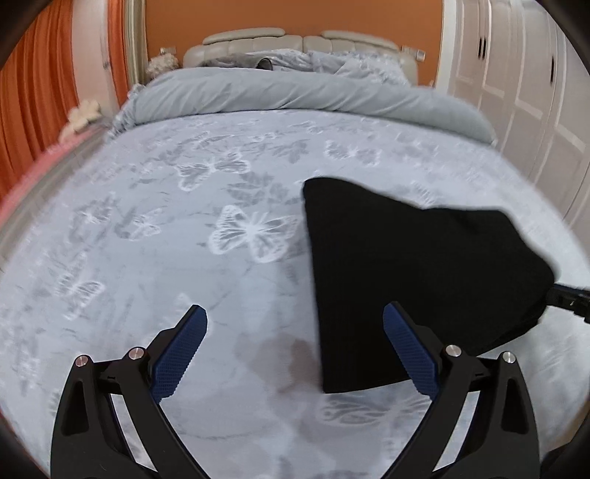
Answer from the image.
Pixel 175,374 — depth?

0.073 metres from the camera.

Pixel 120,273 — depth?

0.227 metres from the camera.

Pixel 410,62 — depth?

1.242 metres from the camera.

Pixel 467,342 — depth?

0.122 metres from the camera.

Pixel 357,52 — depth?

1.192 metres from the camera.

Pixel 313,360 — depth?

0.174 metres from the camera.

